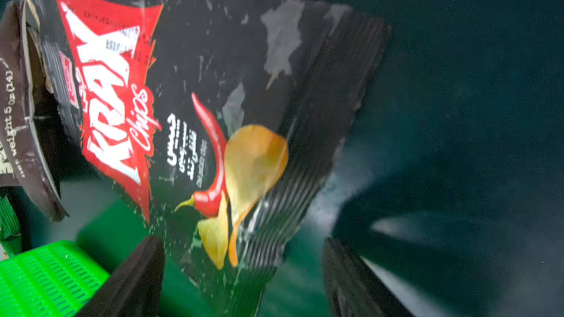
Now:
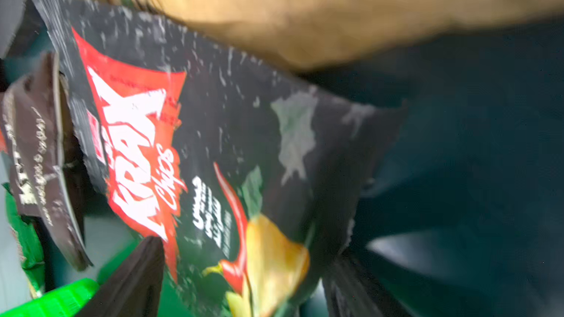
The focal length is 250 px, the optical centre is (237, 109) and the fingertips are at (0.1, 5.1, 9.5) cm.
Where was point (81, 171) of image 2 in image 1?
[54, 126]
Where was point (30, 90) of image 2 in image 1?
out of view
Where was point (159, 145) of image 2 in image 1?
[133, 85]
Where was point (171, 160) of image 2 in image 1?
[146, 99]
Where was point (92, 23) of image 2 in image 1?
out of view
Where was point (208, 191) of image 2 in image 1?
[183, 126]
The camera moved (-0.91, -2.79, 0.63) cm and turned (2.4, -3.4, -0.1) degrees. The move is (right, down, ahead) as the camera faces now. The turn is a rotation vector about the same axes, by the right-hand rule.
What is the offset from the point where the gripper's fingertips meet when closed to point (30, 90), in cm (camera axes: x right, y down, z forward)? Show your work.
Same point in image 1: out of view, so can't triangulate
Estimated depth ≈ 20.1 cm
Right of the camera ≈ -16.8 cm
Down from the camera ≈ -1.4 cm
From the fingertips = (right, down, depth) - fingertips = (-16.8, -1.4, 20.1) - (0.1, 5.1, 9.5) = (-16.9, -6.5, 10.6) cm
Would the fingertips close on that exact spot? no
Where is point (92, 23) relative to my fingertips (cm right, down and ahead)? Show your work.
Same point in image 1: out of view, so can't triangulate
Estimated depth ≈ 12.2 cm
Right of the camera ≈ -7.1 cm
Down from the camera ≈ -3.9 cm
From the fingertips = (right, down, depth) - fingertips = (-7.1, -3.9, 12.2) - (0.1, 5.1, 9.5) = (-7.2, -9.0, 2.7) cm
Would the fingertips close on that exact spot? no
